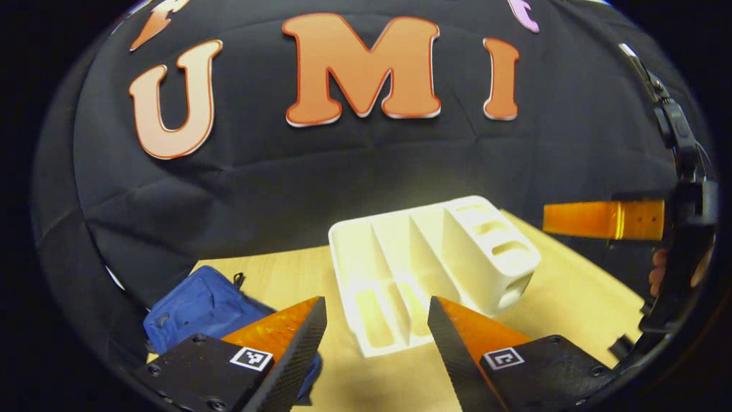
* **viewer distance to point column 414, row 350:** 304 millimeters
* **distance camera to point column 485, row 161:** 549 millimeters
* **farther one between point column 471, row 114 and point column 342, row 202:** point column 342, row 202
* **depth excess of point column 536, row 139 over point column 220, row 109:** 168 millimeters
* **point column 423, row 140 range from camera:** 504 millimeters
